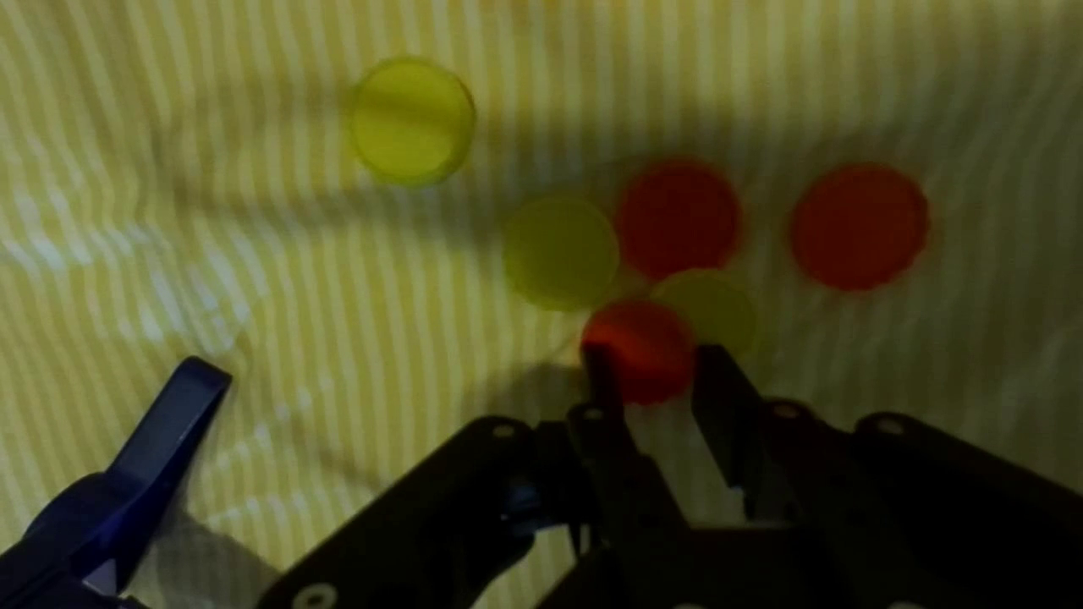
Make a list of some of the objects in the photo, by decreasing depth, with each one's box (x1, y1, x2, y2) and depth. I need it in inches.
- yellow plastic disc: [503, 195, 619, 310], 6.6 in
- yellow plastic disc: [652, 270, 757, 354], 6.5 in
- yellow plastic disc: [349, 58, 475, 185], 6.1 in

